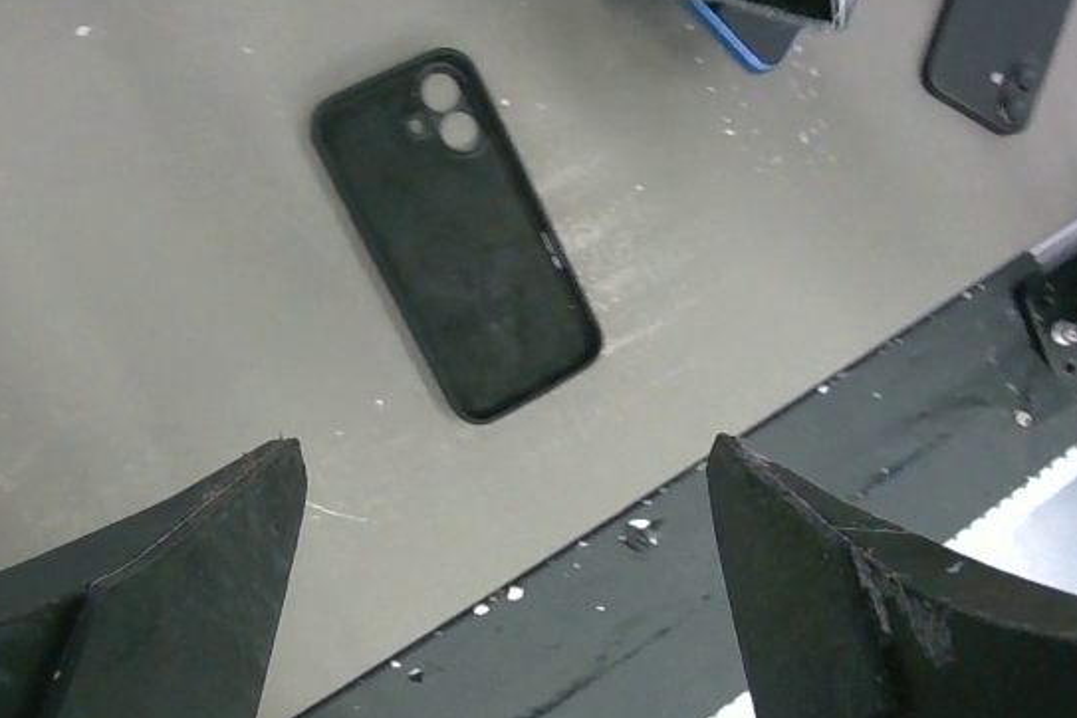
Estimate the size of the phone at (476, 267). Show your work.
Real span ≈ 15.4 cm
Endpoints: (379, 73), (539, 394)
Span in pixels = √((539 - 379)² + (394 - 73)²) = 359 px
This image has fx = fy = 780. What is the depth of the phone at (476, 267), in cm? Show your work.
Depth = focal length × real span / span in pixels = 780 × 15.4 / 359 = 33.5 cm
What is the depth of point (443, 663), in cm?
34.8
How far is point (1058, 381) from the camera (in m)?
0.43
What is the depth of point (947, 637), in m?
0.07
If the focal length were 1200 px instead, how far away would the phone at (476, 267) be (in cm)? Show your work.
Depth = focal length × real span / span in pixels = 1200 × 15.4 / 359 = 51.5 cm
